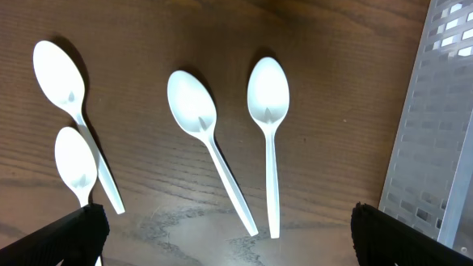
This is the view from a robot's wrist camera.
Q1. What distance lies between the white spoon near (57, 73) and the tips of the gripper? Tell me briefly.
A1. About 21.6 cm from the white spoon near (57, 73).

